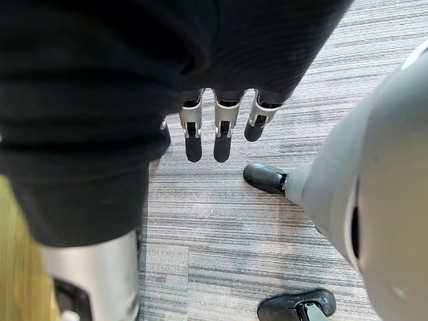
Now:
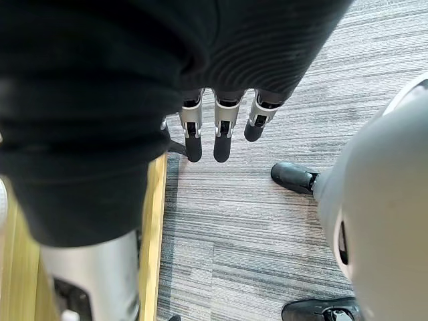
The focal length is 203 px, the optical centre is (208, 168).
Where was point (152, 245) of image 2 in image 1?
hidden
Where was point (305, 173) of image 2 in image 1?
[275, 174]
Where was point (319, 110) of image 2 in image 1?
[287, 113]
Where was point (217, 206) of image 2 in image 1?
[191, 209]
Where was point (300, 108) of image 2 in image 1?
hidden
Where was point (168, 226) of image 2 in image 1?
hidden
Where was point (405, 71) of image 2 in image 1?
[363, 76]
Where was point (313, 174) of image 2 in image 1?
[283, 175]
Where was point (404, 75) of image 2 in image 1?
[362, 80]
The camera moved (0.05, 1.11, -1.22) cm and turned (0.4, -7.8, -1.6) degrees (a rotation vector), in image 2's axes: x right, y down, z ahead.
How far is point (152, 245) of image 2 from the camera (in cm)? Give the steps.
Match in image 1: hidden, so can't triangulate
Depth by eye ≈ 57.0 cm
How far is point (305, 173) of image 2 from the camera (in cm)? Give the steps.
Match in image 1: (275, 174)
Lens distortion: small
With the camera's turn undone = (275, 174) rotated by (-0.4, 7.8, 1.6) degrees = (307, 178)
Shift in y = 178 − 173 = 5 px, too small to triangulate
Depth by eye ≈ 49.7 cm
